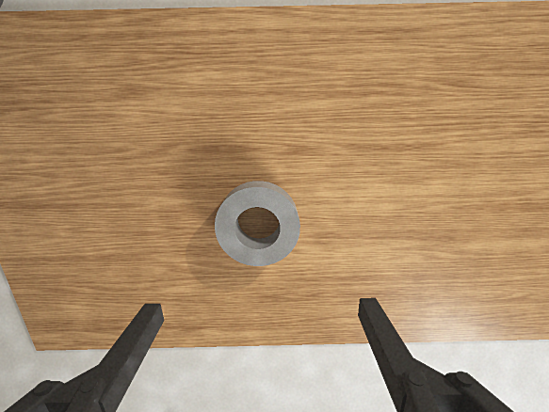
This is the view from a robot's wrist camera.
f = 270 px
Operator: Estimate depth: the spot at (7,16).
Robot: approximately 6.7 inches
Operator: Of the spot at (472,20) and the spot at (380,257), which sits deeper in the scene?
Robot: the spot at (380,257)
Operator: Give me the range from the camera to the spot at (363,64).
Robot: approximately 7.0 inches
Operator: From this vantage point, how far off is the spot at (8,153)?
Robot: approximately 7.6 inches
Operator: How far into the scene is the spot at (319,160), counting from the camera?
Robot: approximately 7.8 inches
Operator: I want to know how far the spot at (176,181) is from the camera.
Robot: approximately 7.9 inches
